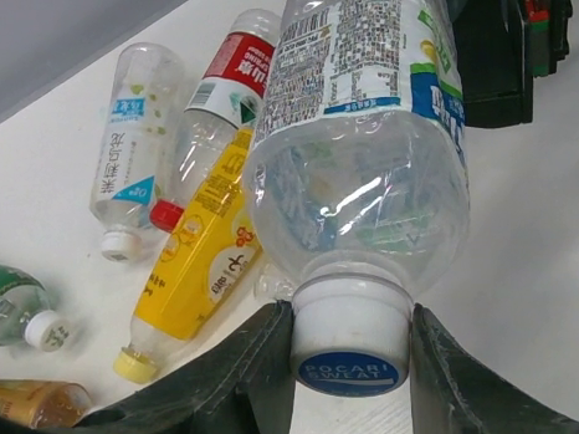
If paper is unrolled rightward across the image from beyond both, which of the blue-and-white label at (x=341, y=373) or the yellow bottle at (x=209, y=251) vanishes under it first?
the yellow bottle

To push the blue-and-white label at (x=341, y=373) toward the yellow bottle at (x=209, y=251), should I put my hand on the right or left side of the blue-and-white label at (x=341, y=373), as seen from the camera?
right

